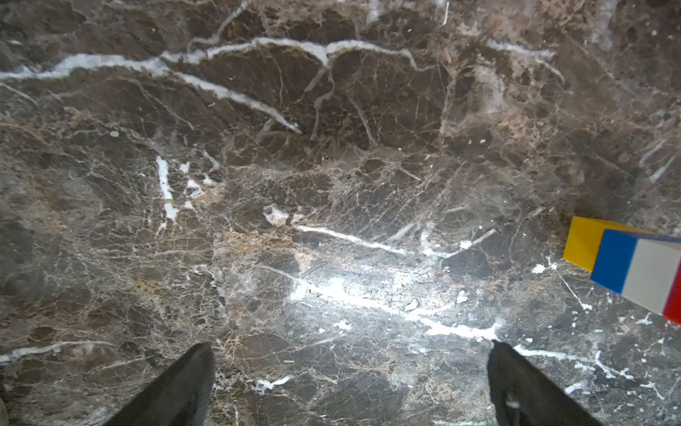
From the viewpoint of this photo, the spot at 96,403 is 8.4in away.
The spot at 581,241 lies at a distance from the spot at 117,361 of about 13.5in.
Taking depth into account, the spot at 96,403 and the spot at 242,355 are 4.4in apart.
